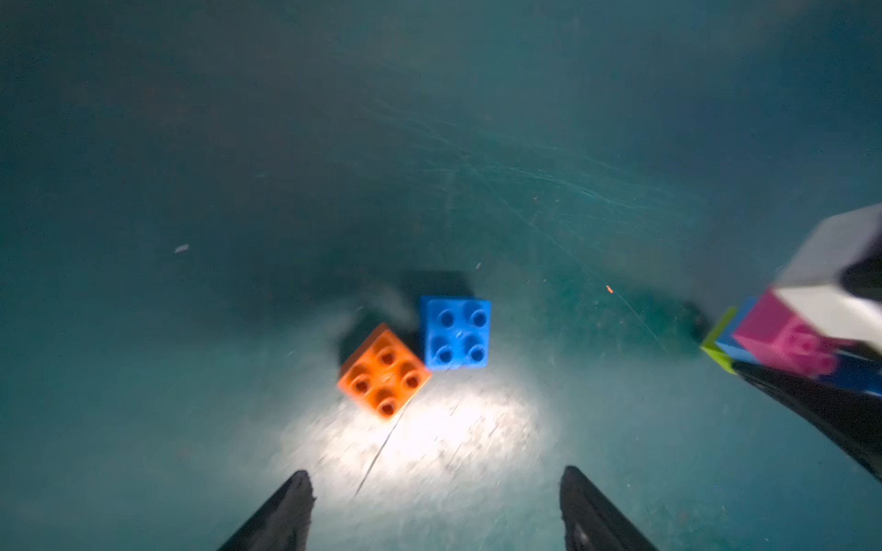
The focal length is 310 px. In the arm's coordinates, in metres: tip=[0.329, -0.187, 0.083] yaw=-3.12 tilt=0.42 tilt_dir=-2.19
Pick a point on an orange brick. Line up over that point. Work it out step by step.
Orange brick: at (384, 371)
Where the gripper would land: (407, 390)
Error right in the picture ~ -0.011 m
Error up in the picture ~ 0.010 m
Picture right, in the arm's axes = (cos(yaw), sin(yaw)) = (cos(-3.12), sin(-3.12)) = (-1.000, -0.022)
Picture up, in the arm's axes = (-sin(yaw), cos(yaw)) = (0.022, -1.000)
Move = error right * picture right + error up * picture up = -0.011 * (-1.000, -0.022) + 0.010 * (0.022, -1.000) = (0.011, -0.010) m
Goal = tip + move = (0.329, -0.187) + (0.011, -0.010) = (0.340, -0.197) m
Distance to move = sqrt(0.011**2 + (-0.010)**2) = 0.015 m
Lined up before the move (within 0.02 m)? 0.015 < 0.02, so yes
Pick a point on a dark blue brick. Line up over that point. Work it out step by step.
Dark blue brick: at (456, 332)
Where the gripper would land: (407, 390)
Error right in the picture ~ 0.023 m
Error up in the picture ~ 0.026 m
Picture right, in the arm's axes = (cos(yaw), sin(yaw)) = (cos(-3.12), sin(-3.12)) = (-1.000, -0.022)
Picture up, in the arm's axes = (-sin(yaw), cos(yaw)) = (0.022, -1.000)
Move = error right * picture right + error up * picture up = 0.023 * (-1.000, -0.022) + 0.026 * (0.022, -1.000) = (-0.022, -0.027) m
Goal = tip + move = (0.329, -0.187) + (-0.022, -0.027) = (0.307, -0.214) m
Distance to move = sqrt((-0.022)**2 + (-0.027)**2) = 0.035 m
Lined up before the move (within 0.02 m)? 0.035 >= 0.02, so no
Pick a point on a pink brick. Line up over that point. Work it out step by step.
Pink brick: at (782, 341)
Where the gripper would land: (407, 390)
Error right in the picture ~ 0.176 m
Error up in the picture ~ 0.020 m
Picture right, in the arm's axes = (cos(yaw), sin(yaw)) = (cos(-3.12), sin(-3.12)) = (-1.000, -0.022)
Picture up, in the arm's axes = (-sin(yaw), cos(yaw)) = (0.022, -1.000)
Move = error right * picture right + error up * picture up = 0.176 * (-1.000, -0.022) + 0.020 * (0.022, -1.000) = (-0.176, -0.024) m
Goal = tip + move = (0.329, -0.187) + (-0.176, -0.024) = (0.153, -0.211) m
Distance to move = sqrt((-0.176)**2 + (-0.024)**2) = 0.178 m
Lined up before the move (within 0.02 m)? 0.178 >= 0.02, so no
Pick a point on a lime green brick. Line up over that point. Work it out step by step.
Lime green brick: at (715, 343)
Where the gripper would land: (407, 390)
Error right in the picture ~ 0.194 m
Error up in the picture ~ 0.006 m
Picture right, in the arm's axes = (cos(yaw), sin(yaw)) = (cos(-3.12), sin(-3.12)) = (-1.000, -0.022)
Picture up, in the arm's axes = (-sin(yaw), cos(yaw)) = (0.022, -1.000)
Move = error right * picture right + error up * picture up = 0.194 * (-1.000, -0.022) + 0.006 * (0.022, -1.000) = (-0.194, -0.010) m
Goal = tip + move = (0.329, -0.187) + (-0.194, -0.010) = (0.135, -0.197) m
Distance to move = sqrt((-0.194)**2 + (-0.010)**2) = 0.194 m
Lined up before the move (within 0.02 m)? 0.194 >= 0.02, so no
